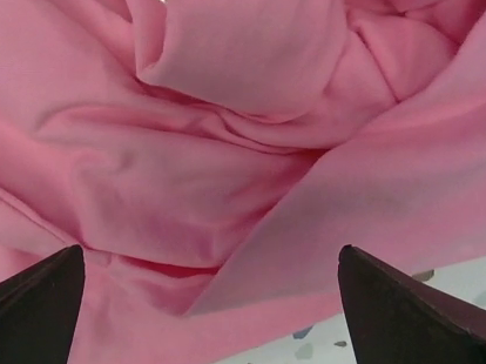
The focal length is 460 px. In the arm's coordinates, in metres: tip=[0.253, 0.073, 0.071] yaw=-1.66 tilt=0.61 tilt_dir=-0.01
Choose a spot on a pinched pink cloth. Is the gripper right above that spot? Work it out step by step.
Pinched pink cloth: pixel (360, 79)
Where the gripper would land: (216, 220)
Gap right in the image ~ 0.053 m
Gap up in the image ~ 0.056 m
Image right, in the arm's axes = (cos(yaw), sin(yaw)) = (cos(-1.66), sin(-1.66)) = (-0.089, -0.996)
Image up, in the arm's axes = (-sin(yaw), cos(yaw)) = (0.996, -0.089)
Move = gap right * image right + gap up * image up = 0.053 * (-0.089, -0.996) + 0.056 * (0.996, -0.089) = (0.051, -0.058) m
Target = tip + move = (0.253, 0.073) + (0.051, -0.058) = (0.304, 0.015) m
Distance to move = sqrt(0.051**2 + (-0.058)**2) = 0.077 m
Lined up (within 0.02 m)? 0.077 >= 0.02, so no
